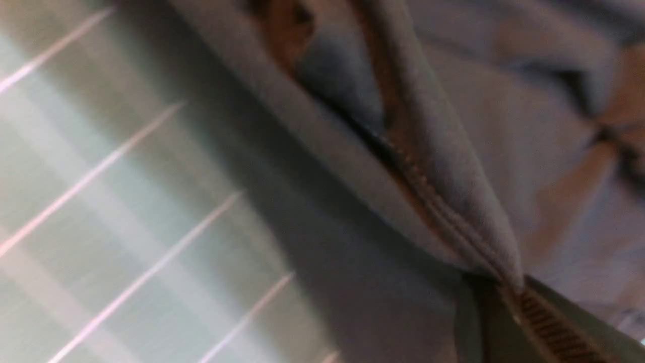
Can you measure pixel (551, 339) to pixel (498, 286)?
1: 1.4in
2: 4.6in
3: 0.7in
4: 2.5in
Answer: 3
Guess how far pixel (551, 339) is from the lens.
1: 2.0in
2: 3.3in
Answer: 2
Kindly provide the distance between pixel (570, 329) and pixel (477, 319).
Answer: 0.6in
